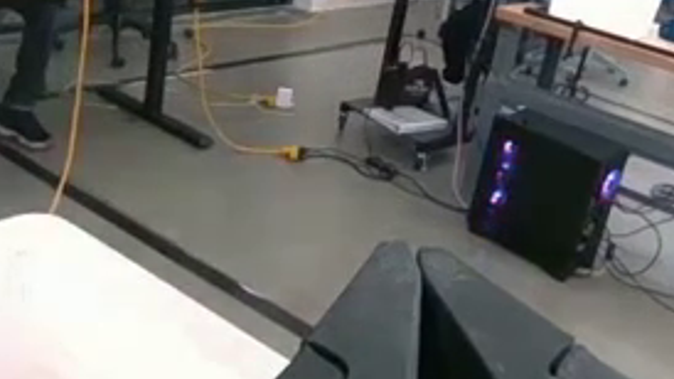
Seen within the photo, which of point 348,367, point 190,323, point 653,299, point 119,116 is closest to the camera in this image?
point 348,367

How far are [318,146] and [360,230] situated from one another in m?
0.702

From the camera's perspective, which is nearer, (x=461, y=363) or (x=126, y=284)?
(x=461, y=363)

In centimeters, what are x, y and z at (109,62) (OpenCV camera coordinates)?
(-108.4, -60.8, 378.4)

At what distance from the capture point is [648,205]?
3.001 metres

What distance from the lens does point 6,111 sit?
3.083 metres

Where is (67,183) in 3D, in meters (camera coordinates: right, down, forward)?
(-0.958, -0.026, 2.856)

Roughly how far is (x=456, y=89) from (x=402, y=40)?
16.25 inches

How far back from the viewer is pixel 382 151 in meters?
3.581

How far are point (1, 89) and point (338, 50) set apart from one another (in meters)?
2.127

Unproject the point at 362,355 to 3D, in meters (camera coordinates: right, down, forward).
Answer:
(0.002, 0.015, 0.073)

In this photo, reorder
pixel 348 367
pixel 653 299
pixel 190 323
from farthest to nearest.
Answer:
pixel 653 299
pixel 190 323
pixel 348 367

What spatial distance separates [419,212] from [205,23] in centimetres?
233.9

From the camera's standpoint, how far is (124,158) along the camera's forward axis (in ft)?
10.163

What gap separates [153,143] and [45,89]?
49.7cm

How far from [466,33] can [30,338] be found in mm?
3016

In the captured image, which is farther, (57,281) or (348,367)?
(57,281)

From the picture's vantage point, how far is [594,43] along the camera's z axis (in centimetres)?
282.2

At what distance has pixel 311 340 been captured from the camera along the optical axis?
0.077 m

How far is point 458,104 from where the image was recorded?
11.627 ft

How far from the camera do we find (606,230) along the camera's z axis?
315.8cm

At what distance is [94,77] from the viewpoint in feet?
12.003

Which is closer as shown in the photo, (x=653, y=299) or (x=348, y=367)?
(x=348, y=367)
